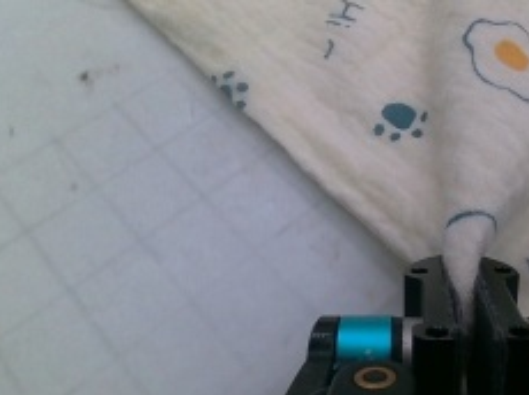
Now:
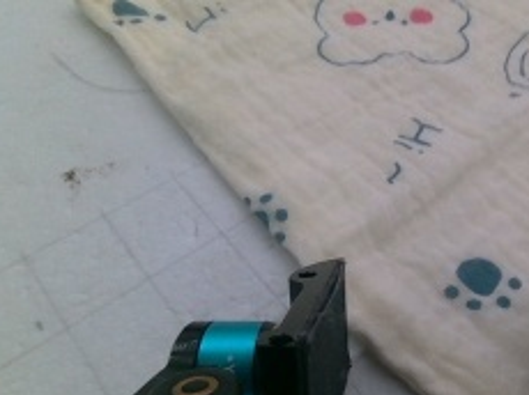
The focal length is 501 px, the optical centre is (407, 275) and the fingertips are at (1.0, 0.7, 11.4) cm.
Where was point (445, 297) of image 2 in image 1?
[374, 134]
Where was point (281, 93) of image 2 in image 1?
out of view
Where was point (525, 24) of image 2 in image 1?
out of view
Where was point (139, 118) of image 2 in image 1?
[131, 28]
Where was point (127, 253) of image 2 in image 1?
[138, 132]
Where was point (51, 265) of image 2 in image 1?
[78, 144]
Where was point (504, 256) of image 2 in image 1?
[417, 98]
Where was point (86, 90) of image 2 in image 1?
[86, 9]
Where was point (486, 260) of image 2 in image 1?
[404, 104]
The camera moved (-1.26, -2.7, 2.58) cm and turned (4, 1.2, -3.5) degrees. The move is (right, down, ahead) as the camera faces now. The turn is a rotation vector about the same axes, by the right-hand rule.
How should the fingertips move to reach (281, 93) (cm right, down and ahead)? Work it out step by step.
In image 1: out of view, so can't triangulate
Depth by eye ≈ 15.4 cm
Right of the camera = (x - centre x) × depth / focal length = (281 - 407) × 15.4 / 501 = -3.9 cm
Down from the camera = (y - centre y) × depth / focal length = (93 - 275) × 15.4 / 501 = -5.6 cm
From the fingertips = (right, down, depth) - fingertips = (-3.9, -5.6, 15.4) - (1.0, 0.7, 11.4) = (-4.9, -6.3, 4.0) cm
Between the fingers? no
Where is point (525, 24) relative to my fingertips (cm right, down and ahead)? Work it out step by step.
In image 1: out of view, so can't triangulate
Depth by eye ≈ 17.9 cm
Right of the camera = (x - centre x) × depth / focal length = (525 - 407) × 17.9 / 501 = 4.2 cm
Down from the camera = (y - centre y) × depth / focal length = (24 - 275) × 17.9 / 501 = -9.0 cm
From the fingertips = (right, down, depth) - fingertips = (4.2, -9.0, 17.9) - (1.0, 0.7, 11.4) = (3.2, -9.7, 6.5) cm
Between the fingers? no
